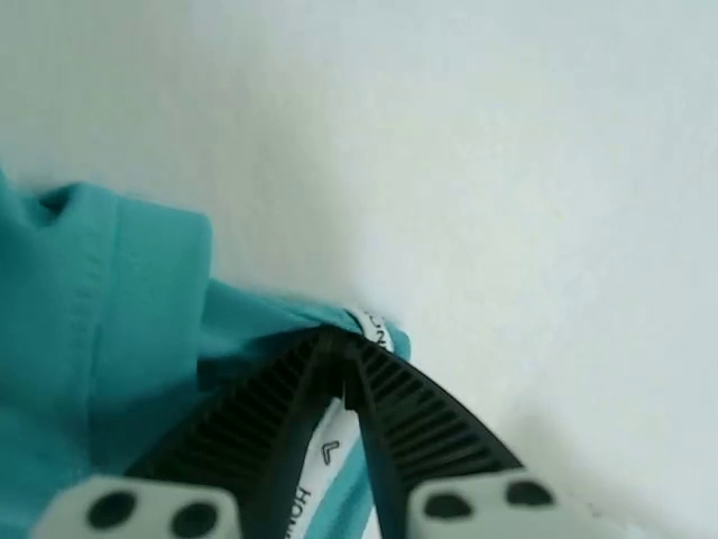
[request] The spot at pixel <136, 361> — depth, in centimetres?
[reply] approximately 11.2 centimetres
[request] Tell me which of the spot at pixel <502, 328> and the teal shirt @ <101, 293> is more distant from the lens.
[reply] the spot at pixel <502, 328>
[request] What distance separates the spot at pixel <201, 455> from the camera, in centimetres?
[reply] approximately 8.7 centimetres
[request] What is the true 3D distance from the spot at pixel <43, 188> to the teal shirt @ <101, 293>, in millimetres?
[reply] approximately 28 millimetres
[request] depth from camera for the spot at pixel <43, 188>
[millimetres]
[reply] approximately 112 millimetres
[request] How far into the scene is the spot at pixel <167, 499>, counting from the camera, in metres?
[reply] approximately 0.073 metres
